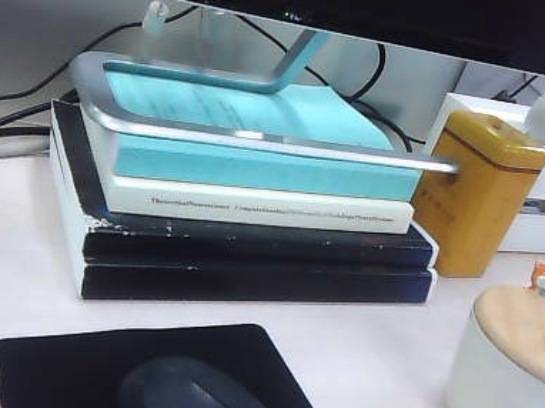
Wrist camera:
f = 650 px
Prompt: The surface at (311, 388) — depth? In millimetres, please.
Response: 418 mm

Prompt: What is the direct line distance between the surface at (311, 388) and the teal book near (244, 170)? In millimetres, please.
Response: 165 mm

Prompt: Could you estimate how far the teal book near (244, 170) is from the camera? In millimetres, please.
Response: 480 mm

